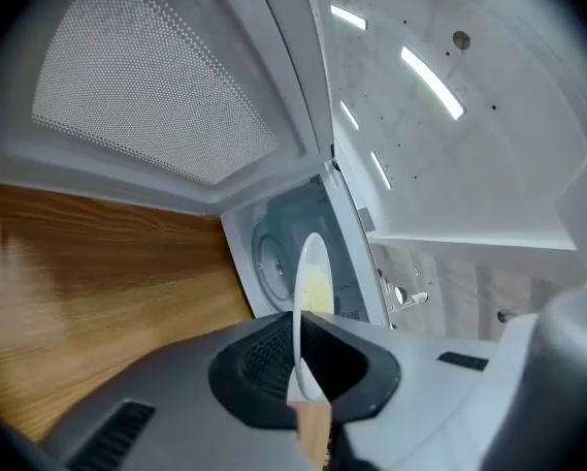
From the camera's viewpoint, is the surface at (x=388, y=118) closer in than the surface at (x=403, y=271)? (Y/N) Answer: Y
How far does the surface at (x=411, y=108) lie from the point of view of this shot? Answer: 2.44 meters
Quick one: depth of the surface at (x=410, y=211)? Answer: 4.40 meters
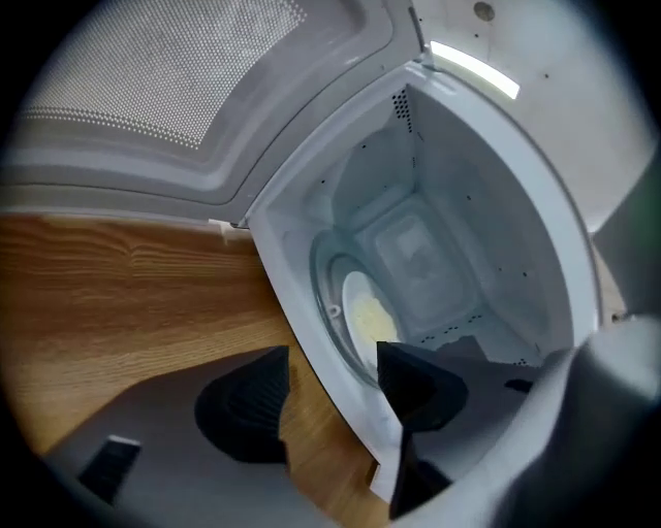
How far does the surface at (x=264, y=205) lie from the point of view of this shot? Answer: 0.15 meters
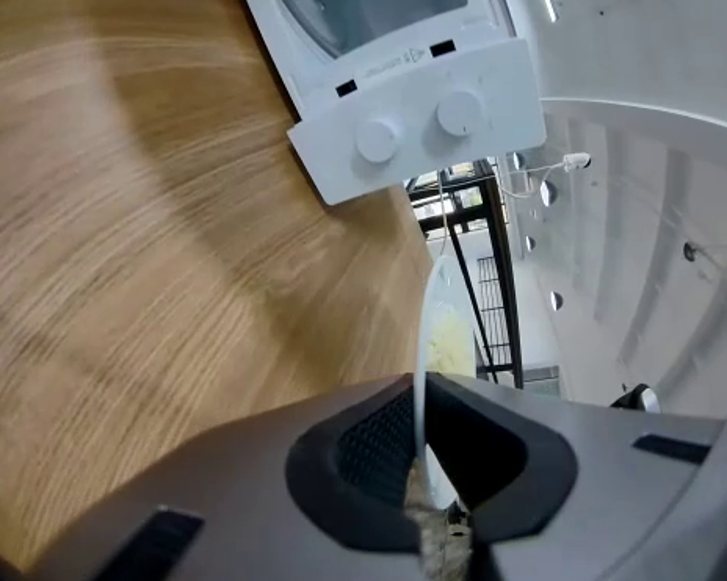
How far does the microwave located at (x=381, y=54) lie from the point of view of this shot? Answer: 0.17 meters
